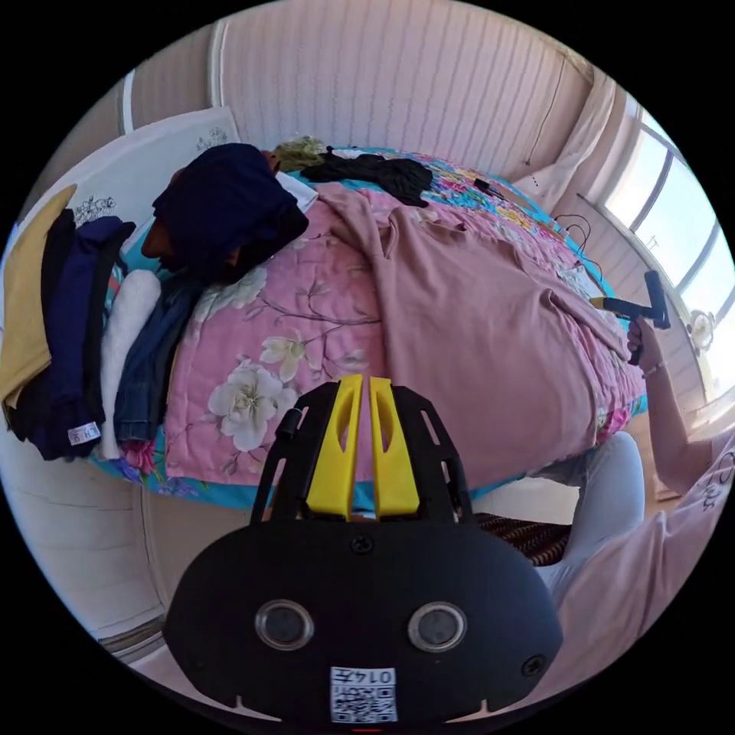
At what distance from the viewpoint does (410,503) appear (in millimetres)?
62

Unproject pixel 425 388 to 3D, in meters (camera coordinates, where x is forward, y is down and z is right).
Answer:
(0.303, 0.018, 0.080)

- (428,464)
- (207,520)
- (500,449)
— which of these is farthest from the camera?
(207,520)

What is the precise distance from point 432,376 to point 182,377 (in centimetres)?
39.2

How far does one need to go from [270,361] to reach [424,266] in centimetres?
35.2

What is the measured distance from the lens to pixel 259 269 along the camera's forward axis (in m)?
0.379

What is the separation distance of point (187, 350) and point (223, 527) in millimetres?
829

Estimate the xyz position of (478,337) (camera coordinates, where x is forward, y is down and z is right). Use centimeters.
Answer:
(35.0, -6.8, 19.2)

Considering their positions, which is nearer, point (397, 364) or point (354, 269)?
point (397, 364)

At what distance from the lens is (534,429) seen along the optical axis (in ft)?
1.000

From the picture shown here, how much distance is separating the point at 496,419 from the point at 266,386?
0.345 m

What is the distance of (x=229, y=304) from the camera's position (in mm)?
327

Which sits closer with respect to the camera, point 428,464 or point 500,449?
point 428,464

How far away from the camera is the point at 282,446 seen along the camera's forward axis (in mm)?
77

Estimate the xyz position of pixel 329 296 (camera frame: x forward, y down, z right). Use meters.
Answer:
(0.354, -0.136, -0.068)

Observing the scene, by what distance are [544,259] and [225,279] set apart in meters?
1.004

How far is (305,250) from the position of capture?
409mm

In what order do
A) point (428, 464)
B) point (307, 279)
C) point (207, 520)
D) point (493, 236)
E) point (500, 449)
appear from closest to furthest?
point (428, 464) → point (500, 449) → point (307, 279) → point (493, 236) → point (207, 520)

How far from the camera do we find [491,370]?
1.076ft

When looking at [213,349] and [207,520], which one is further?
[207,520]

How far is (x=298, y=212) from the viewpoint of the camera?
33.8cm

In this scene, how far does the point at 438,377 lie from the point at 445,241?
1.291ft

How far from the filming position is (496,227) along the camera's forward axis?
1.962 feet
